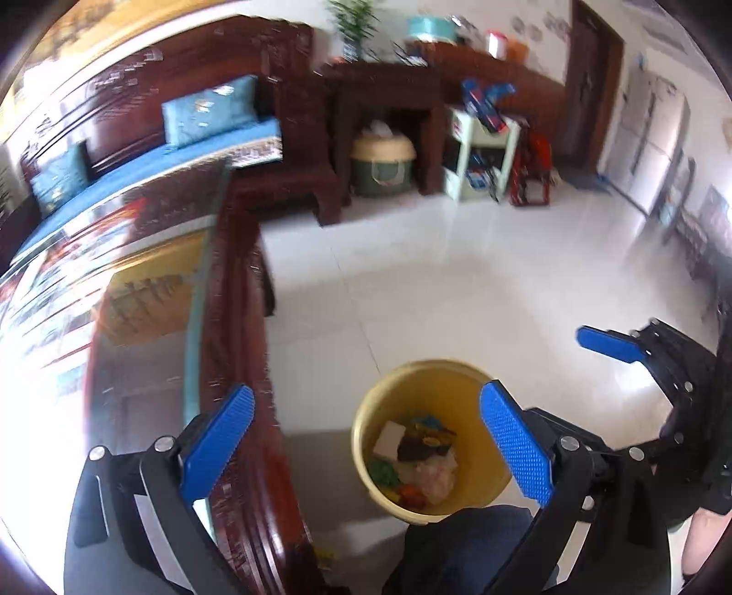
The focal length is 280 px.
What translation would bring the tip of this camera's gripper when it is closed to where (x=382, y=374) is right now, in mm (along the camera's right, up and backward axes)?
(42, -155, -632)

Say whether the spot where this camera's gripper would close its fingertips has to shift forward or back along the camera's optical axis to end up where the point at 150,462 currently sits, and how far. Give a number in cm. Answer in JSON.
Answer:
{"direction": "back", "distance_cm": 7.9}

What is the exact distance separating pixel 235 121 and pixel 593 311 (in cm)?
184.5

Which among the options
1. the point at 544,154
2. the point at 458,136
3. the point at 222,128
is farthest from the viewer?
the point at 544,154

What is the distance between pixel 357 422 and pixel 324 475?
0.300 m

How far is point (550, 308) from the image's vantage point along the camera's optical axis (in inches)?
36.90

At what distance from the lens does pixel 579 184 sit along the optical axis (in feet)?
6.777

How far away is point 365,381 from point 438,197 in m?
1.146

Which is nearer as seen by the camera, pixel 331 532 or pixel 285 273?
pixel 331 532

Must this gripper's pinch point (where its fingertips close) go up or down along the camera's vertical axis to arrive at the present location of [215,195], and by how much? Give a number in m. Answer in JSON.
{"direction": "up", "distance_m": 0.219}

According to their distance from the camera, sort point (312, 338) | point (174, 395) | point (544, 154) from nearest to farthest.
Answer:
1. point (174, 395)
2. point (312, 338)
3. point (544, 154)

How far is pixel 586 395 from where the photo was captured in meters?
0.688

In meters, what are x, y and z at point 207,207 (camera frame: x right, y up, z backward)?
(-0.249, 0.153, -0.368)

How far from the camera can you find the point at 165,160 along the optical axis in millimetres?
873

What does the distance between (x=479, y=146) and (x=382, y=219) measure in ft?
2.236

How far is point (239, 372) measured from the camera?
1.178ft

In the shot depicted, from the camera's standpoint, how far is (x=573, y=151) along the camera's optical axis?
7.435ft

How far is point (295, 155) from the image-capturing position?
37.58 inches

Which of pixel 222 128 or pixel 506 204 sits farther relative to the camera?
pixel 506 204

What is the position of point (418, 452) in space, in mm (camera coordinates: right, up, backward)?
(114, -325, -555)

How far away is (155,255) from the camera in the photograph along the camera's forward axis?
0.291 meters

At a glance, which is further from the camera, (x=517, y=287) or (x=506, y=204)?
(x=506, y=204)

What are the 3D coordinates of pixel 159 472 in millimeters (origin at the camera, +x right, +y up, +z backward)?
(-55, -44, -49)

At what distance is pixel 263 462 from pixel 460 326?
0.731 m

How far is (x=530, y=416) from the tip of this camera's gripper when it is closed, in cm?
7.6

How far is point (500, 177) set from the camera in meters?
1.410
